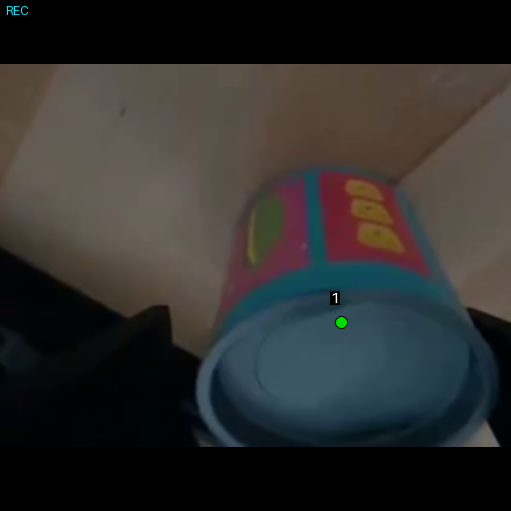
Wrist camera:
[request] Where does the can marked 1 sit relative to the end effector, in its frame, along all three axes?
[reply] Right 0.3 centimetres / up 1.2 centimetres / back 1.8 centimetres.
